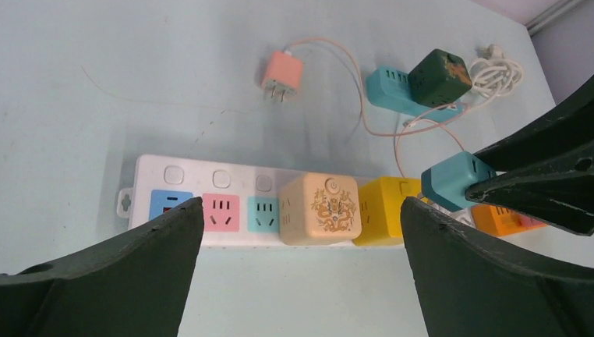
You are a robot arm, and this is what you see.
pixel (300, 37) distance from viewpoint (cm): 46
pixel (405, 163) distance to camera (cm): 47
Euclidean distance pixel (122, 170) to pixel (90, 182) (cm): 3
